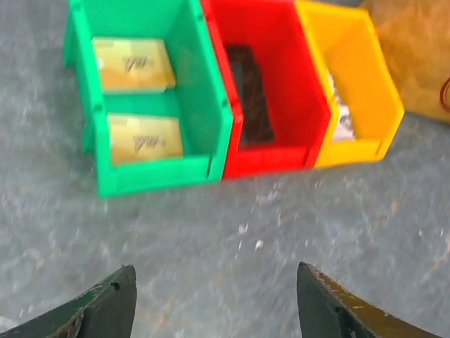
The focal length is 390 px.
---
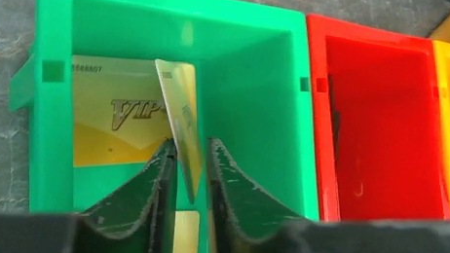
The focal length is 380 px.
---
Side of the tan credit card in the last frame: left.
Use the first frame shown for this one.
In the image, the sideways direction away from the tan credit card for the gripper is right.
